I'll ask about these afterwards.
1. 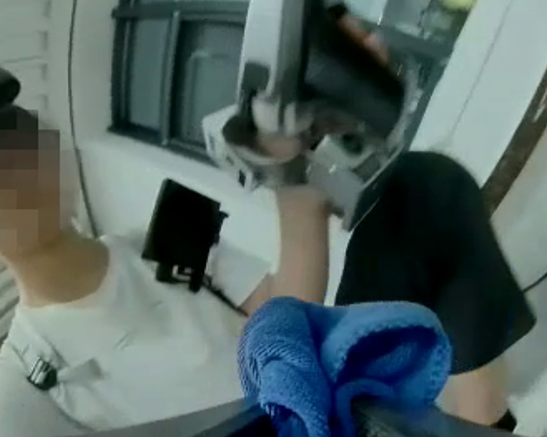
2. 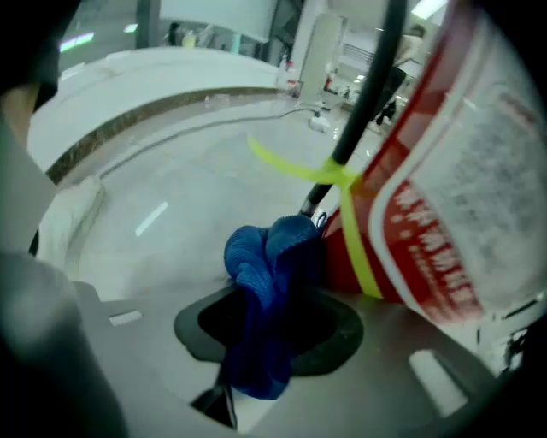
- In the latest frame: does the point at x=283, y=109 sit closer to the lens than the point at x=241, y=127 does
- No
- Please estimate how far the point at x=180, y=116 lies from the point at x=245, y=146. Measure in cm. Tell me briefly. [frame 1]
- Around 174.2 cm.
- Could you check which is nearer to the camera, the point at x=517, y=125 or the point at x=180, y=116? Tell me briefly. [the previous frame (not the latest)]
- The point at x=517, y=125.
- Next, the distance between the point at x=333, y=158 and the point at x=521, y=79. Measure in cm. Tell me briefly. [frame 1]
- ~92.5 cm
